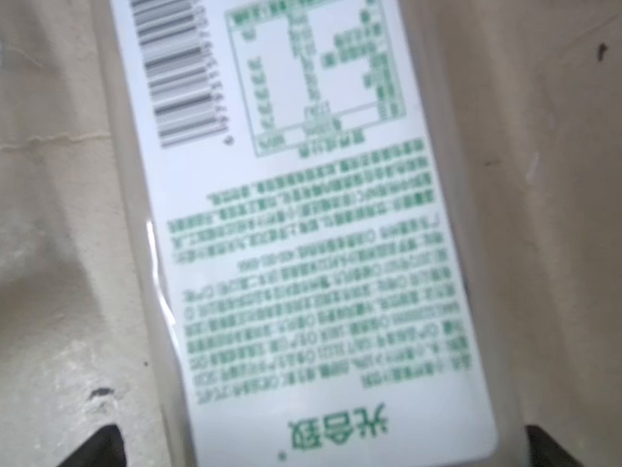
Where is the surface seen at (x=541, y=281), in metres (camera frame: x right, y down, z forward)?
(0.065, 0.012, 0.118)

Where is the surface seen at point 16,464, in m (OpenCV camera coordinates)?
(-0.078, 0.057, 0.116)

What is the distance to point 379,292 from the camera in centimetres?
7.5

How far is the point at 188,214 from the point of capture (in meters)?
0.078

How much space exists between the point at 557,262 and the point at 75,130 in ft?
0.457

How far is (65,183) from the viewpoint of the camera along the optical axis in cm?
11.9

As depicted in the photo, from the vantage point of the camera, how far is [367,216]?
0.247 feet

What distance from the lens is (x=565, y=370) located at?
0.384 ft

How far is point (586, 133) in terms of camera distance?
0.120 metres

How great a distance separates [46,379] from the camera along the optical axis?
117mm

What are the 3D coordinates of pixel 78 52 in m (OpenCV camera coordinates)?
(-0.065, -0.048, 0.120)

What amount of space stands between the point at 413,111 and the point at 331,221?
0.023 metres

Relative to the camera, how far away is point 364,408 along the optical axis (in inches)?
2.95

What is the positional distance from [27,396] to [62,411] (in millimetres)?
10

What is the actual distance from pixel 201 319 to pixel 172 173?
0.083ft

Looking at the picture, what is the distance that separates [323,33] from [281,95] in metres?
0.013

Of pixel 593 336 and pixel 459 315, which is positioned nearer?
pixel 459 315

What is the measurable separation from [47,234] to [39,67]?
44 millimetres

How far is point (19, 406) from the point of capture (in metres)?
0.116

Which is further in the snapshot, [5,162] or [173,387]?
[5,162]

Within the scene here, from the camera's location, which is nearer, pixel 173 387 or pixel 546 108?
pixel 173 387
